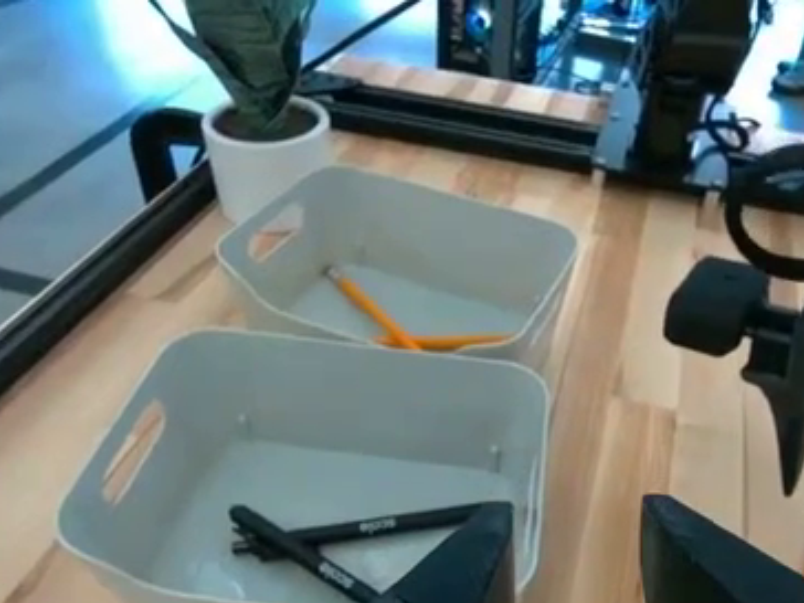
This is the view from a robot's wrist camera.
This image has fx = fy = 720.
1. How far would the fingers have to move in a straight line to touch the black pen @ (252, 529)? Measure in millimeters. Tell me briefly.
Estimated at 285 mm.
2. how far forward along the gripper's axis is the pen tray @ (328, 431) relative to the finger tips
Measure in millimeters. Tell me briefly.
Approx. 281 mm.
3. Horizontal alignment with the pen tray @ (328, 431) requires moving which way, left or right? Tell me briefly.
Left!
